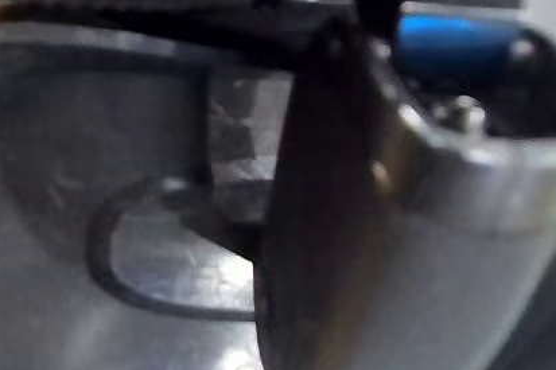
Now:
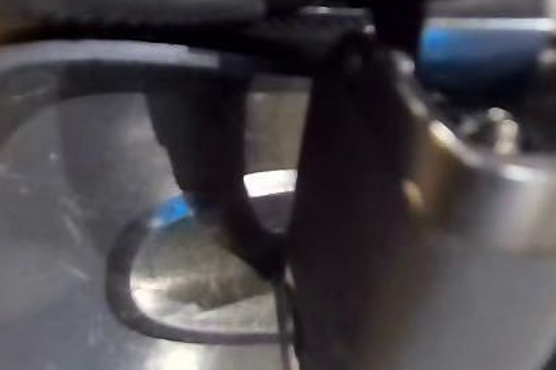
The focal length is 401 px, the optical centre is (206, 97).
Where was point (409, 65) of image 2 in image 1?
moved
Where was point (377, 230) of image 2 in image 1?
on the gripper
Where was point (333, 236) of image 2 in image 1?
on the gripper
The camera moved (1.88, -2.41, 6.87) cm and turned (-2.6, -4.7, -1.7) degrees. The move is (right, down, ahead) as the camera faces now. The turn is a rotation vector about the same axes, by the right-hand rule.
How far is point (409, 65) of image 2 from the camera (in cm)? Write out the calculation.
Same point in image 1: it moved, so can't triangulate
Estimated depth ≈ 5.0 cm
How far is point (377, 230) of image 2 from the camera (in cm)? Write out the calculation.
Same point in image 1: it moves with the camera, so can't triangulate
Estimated depth ≈ 5.2 cm
